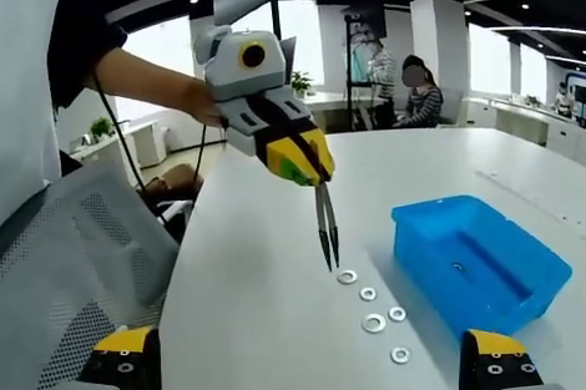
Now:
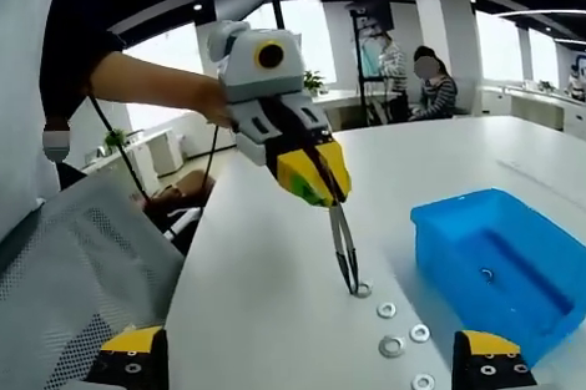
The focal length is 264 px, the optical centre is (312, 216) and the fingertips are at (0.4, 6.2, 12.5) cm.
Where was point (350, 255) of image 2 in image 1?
[332, 232]
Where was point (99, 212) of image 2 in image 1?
[99, 197]
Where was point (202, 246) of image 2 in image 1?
[194, 237]
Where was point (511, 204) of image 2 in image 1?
[484, 210]
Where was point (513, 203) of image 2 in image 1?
[485, 209]
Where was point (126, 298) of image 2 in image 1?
[124, 283]
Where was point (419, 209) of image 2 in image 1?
[399, 209]
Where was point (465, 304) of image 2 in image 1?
[438, 292]
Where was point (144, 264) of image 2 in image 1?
[141, 249]
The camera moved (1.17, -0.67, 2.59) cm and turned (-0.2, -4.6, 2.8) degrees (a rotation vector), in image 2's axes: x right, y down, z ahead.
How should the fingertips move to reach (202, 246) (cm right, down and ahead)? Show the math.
In image 1: (194, 237)
Lens distortion: too large to triangulate
Estimated depth ~ 32.6 cm
Right of the camera ~ -14.6 cm
Down from the camera ~ 4.0 cm
From the fingertips = (right, down, depth) - fingertips = (-14.6, 4.0, 32.6) - (0.4, 6.2, 12.5) = (-15.0, -2.2, 20.1) cm
Would closing now pinch that exact spot? no
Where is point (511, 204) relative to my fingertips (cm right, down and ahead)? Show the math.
In image 1: (484, 210)
Lens distortion: too large to triangulate
Estimated depth ~ 21.3 cm
Right of the camera ~ 20.2 cm
Down from the camera ~ -1.1 cm
From the fingertips = (right, down, depth) - fingertips = (20.2, -1.1, 21.3) - (0.4, 6.2, 12.5) = (19.8, -7.3, 8.8) cm
Would closing now pinch that exact spot? no
